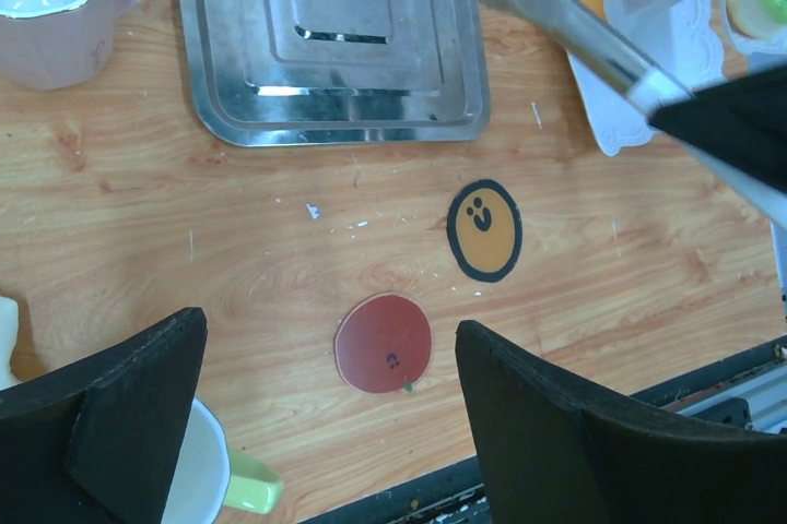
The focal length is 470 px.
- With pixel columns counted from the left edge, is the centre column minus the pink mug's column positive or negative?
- positive
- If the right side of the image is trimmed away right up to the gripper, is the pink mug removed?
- no
